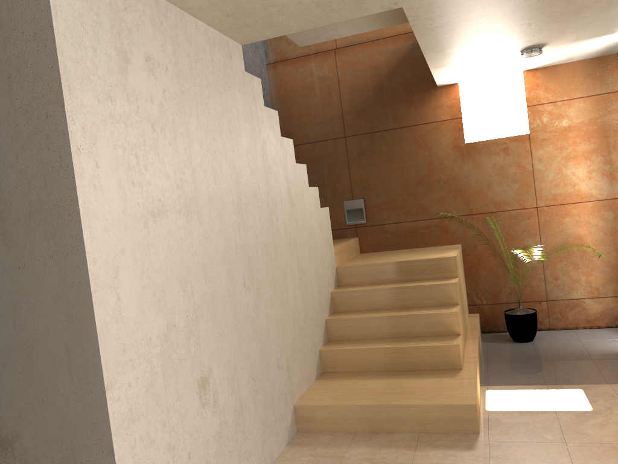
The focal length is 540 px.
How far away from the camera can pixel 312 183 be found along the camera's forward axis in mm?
5863

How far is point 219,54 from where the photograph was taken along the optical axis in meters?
3.01

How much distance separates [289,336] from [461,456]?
1.28 metres

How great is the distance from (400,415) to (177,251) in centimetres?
180

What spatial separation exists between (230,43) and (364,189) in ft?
9.21

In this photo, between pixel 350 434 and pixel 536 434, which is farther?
pixel 350 434

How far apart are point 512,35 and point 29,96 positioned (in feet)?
10.8

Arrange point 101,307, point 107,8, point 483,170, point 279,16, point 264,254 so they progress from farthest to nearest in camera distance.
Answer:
point 483,170, point 264,254, point 279,16, point 107,8, point 101,307

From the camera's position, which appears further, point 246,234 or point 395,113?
point 395,113

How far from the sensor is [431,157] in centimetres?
545

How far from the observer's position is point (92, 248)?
189 centimetres

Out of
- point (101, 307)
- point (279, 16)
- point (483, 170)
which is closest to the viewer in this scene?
point (101, 307)

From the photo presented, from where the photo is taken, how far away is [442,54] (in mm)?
4150

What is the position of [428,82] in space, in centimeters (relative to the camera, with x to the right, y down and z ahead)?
(121, -151, 540)

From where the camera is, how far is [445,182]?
17.8ft

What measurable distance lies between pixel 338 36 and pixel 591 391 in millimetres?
3211

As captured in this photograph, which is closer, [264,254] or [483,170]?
[264,254]

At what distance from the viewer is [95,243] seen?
6.23 feet

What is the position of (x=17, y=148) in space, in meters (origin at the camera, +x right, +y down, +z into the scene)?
(-1.04, -0.30, 1.91)

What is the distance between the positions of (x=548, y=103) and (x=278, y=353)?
3.60m

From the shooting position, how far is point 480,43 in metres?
3.98

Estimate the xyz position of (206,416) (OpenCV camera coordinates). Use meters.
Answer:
(-0.48, 0.85, 2.48)

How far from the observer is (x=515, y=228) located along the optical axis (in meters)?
5.26
